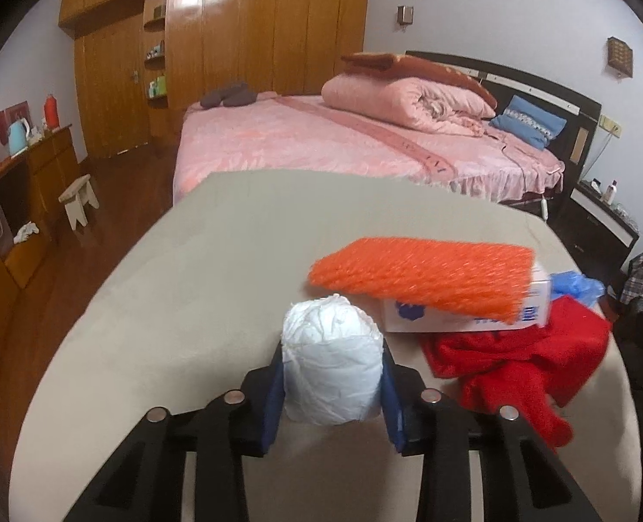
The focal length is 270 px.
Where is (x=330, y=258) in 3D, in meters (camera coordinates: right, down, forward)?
(0.006, -0.001, 0.177)

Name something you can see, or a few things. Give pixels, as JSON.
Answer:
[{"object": "white box", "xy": [461, 317]}]

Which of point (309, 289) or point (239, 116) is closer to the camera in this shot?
point (309, 289)

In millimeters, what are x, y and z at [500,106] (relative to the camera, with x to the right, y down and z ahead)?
(1263, -1143, 1360)

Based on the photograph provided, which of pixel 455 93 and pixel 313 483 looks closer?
pixel 313 483

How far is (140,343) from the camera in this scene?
0.15 metres

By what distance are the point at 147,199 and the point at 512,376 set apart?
6.401ft

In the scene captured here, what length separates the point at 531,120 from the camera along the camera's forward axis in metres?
1.09

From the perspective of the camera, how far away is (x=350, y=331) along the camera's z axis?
0.308ft

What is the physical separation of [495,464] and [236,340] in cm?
15.9

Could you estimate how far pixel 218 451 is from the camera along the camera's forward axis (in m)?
0.05

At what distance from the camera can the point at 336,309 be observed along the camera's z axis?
0.10 meters

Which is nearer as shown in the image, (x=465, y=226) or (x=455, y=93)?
(x=465, y=226)

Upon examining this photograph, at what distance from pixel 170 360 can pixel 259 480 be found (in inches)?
3.76

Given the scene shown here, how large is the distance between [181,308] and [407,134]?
0.93 metres

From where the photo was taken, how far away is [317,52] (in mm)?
2408

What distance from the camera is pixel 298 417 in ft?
0.31

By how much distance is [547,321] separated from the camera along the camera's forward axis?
0.12 metres
